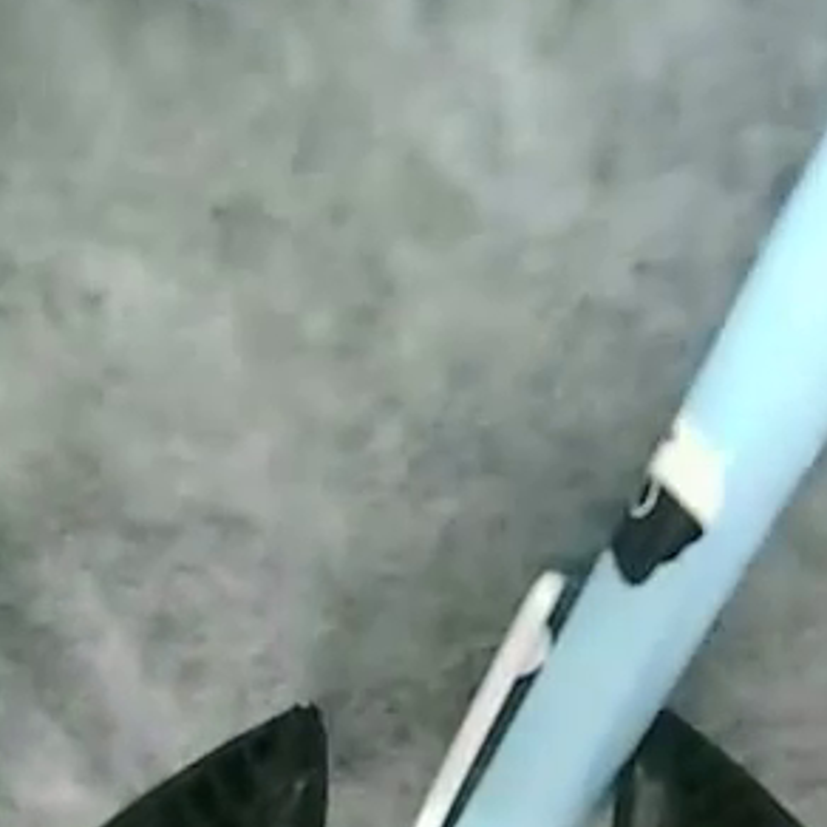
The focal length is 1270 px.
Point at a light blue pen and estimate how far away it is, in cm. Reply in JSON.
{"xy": [587, 666], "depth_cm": 10.8}
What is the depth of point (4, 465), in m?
0.109
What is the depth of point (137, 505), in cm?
11.1
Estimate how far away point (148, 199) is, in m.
0.098
